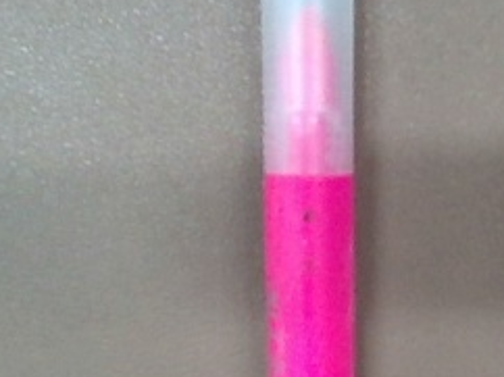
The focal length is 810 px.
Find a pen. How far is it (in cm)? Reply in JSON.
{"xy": [311, 313], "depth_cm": 13.5}
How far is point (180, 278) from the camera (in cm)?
15.1
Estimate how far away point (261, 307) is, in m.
0.151
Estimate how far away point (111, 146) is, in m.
0.146
